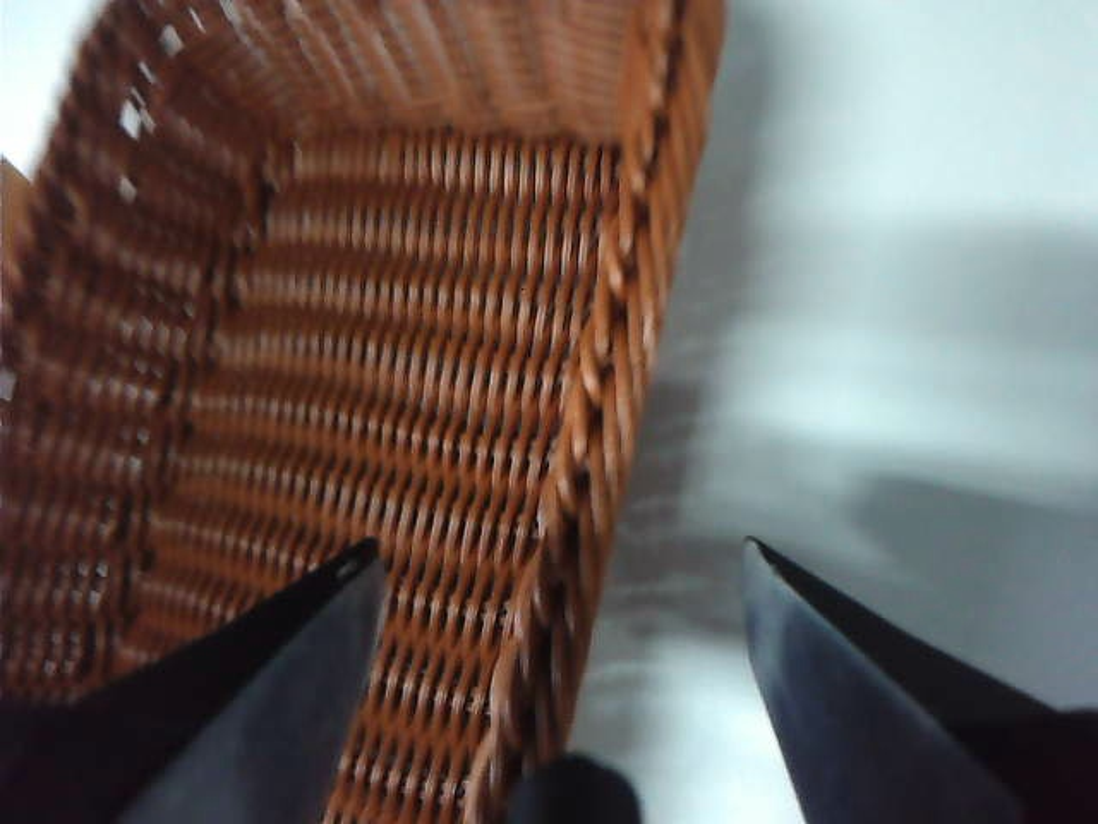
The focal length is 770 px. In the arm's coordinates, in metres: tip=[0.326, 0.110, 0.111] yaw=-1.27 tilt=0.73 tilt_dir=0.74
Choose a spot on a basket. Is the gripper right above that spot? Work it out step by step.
Basket: at (337, 282)
Where the gripper would land: (683, 611)
Error right in the image ≈ -0.105 m
Error up in the image ≈ 0.102 m
Image right, in the arm's axes = (cos(yaw), sin(yaw)) = (cos(-1.27), sin(-1.27)) = (0.296, -0.955)
Image up, in the arm's axes = (-sin(yaw), cos(yaw)) = (0.955, 0.296)
Move = error right · image right + error up · image up = -0.105 · (0.296, -0.955) + 0.102 · (0.955, 0.296) = (0.066, 0.130) m
Goal = tip + move = (0.326, 0.110) + (0.066, 0.130) = (0.392, 0.240) m
Length of the move = √(0.066² + 0.130²) = 0.146 m
Lined up (within 0.02 m)? 0.146 ≥ 0.02, so no
